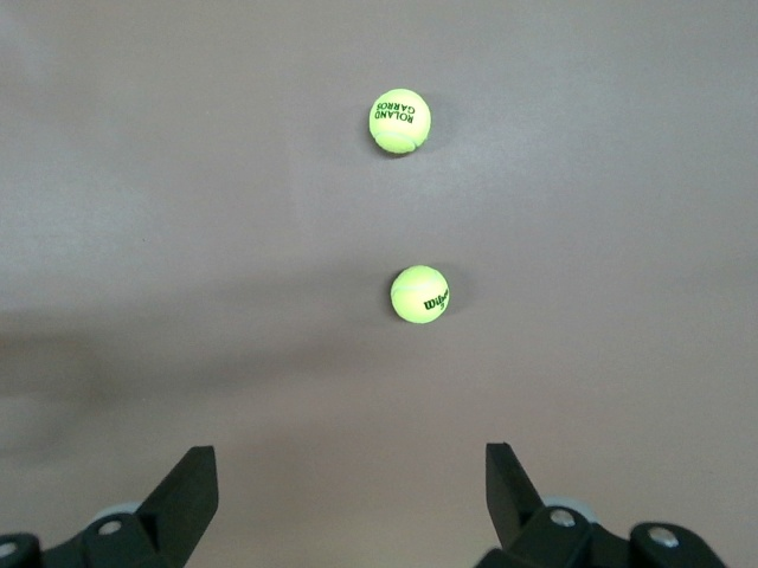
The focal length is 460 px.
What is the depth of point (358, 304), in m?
0.580
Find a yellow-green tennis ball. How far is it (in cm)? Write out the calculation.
Location: (400, 115)
Edges: (400, 89), (400, 153)
Size in pixels = 153 − 89 = 64 px
Actual size ≈ 6.6 cm
Depth = focal length × actual size ÷ size in pixels = 460 × 6.6 ÷ 64 = 47.4 cm
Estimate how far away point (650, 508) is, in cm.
62.4
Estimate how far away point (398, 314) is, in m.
0.581
